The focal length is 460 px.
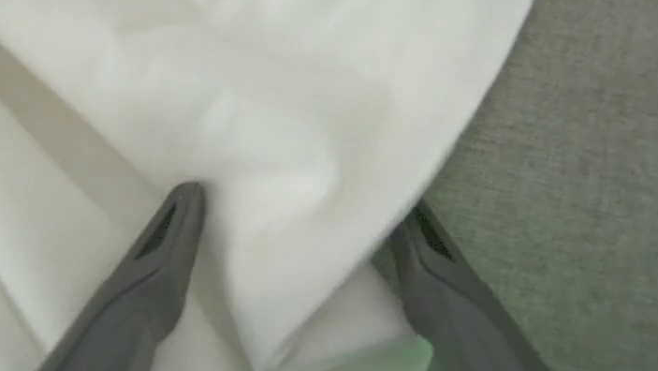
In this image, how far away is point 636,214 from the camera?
0.115 metres

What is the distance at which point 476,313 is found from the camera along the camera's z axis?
74 mm

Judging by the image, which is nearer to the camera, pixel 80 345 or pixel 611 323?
pixel 80 345

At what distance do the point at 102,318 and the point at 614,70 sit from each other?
0.413 ft

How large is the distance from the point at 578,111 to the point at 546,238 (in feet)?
0.106

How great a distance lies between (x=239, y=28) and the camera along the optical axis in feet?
0.351

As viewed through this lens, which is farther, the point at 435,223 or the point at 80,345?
the point at 435,223

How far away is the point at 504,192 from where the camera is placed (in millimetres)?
114

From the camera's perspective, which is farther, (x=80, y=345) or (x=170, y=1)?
(x=170, y=1)

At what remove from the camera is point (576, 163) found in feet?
0.377

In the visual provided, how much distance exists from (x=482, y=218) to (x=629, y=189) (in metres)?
0.036

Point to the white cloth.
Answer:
[260,122]

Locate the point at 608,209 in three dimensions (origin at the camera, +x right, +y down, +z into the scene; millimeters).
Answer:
(66, 5, 115)

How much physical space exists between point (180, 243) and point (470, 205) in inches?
2.68

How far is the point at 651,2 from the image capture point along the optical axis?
0.389 feet

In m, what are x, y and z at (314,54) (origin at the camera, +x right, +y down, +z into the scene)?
(-0.003, -0.031, 0.106)

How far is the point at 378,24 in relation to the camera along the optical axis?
0.103 metres

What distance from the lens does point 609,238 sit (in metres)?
0.114
